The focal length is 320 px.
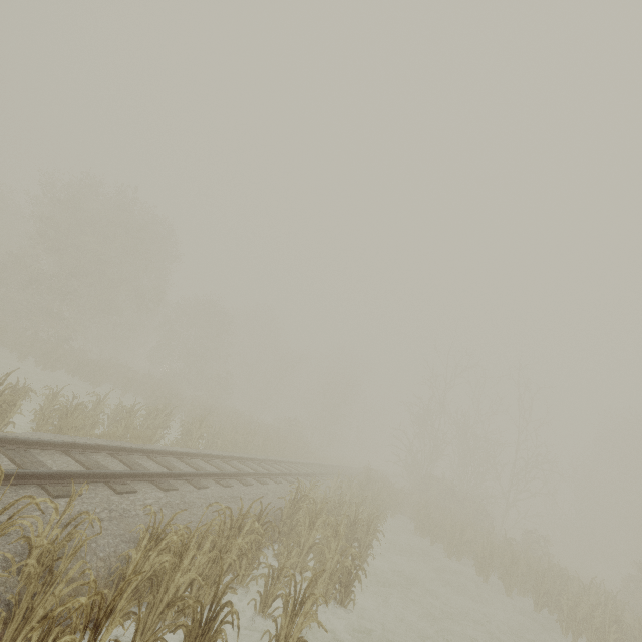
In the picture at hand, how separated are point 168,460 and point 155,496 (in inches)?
118

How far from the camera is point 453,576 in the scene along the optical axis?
44.2 feet

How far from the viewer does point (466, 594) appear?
11984mm

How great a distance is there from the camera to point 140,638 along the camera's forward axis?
4203mm

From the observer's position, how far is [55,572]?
381 centimetres

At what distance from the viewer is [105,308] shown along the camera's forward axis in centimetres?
2719

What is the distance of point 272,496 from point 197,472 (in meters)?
3.44

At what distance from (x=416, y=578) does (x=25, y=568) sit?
492 inches

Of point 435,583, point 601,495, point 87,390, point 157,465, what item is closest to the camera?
point 157,465

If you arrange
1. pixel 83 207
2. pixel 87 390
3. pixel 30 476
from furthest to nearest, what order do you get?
pixel 83 207, pixel 87 390, pixel 30 476

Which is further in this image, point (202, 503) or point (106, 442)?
point (106, 442)

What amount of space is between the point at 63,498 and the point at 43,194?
27.6 m

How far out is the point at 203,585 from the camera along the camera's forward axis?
14.0ft

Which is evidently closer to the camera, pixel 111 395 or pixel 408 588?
pixel 408 588

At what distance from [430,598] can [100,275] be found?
29186 millimetres

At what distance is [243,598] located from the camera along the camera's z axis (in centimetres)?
662

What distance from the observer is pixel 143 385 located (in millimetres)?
24844

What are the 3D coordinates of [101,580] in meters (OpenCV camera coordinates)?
(-3.05, 3.61, 4.46)

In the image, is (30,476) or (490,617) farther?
(490,617)

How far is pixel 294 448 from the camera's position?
76.6ft

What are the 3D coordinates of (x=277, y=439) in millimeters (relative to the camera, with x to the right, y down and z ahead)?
(-3158, 8604, 23234)

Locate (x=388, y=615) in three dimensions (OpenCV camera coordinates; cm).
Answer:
(175, 762, 830)
